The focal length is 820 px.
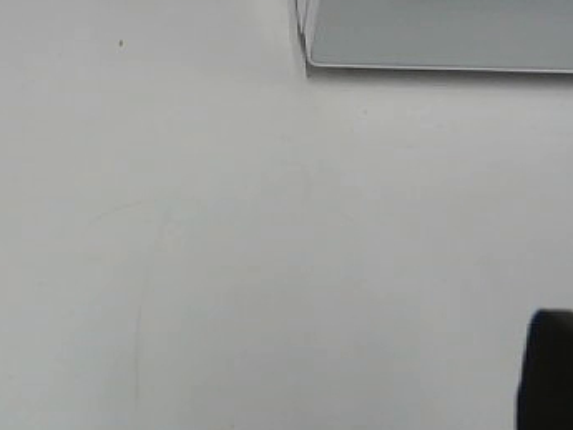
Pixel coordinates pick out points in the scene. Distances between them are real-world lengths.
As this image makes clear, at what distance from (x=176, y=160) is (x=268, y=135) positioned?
0.062 meters

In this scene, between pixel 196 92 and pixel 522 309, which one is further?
pixel 196 92

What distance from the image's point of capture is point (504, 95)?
0.565 metres

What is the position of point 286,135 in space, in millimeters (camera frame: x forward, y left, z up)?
(521, 0, 50)

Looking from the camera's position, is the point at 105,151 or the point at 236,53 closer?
the point at 105,151

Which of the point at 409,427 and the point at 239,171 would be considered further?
the point at 239,171

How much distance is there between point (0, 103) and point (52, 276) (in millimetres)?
145

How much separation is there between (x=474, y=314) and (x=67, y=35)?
1.083 feet

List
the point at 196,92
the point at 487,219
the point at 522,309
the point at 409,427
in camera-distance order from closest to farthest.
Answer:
1. the point at 409,427
2. the point at 522,309
3. the point at 487,219
4. the point at 196,92

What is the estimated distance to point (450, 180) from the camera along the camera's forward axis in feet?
1.672

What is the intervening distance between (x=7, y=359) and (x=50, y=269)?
0.190ft

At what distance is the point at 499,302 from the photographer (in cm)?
45.5

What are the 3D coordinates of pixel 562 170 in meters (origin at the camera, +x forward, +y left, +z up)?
(0.525, -0.167, 0.027)

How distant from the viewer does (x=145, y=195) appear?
0.478 metres

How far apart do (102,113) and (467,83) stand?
245mm

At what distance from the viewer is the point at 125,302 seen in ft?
1.402

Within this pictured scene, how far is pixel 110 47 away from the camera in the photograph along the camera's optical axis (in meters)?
0.561

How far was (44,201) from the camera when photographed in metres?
0.466

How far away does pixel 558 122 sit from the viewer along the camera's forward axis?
0.553m

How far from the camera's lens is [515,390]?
421 mm

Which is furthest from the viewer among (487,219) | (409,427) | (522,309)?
(487,219)

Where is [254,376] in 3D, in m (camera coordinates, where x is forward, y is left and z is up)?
(0.409, 0.016, -0.081)

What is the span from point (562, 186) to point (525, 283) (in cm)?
8.2
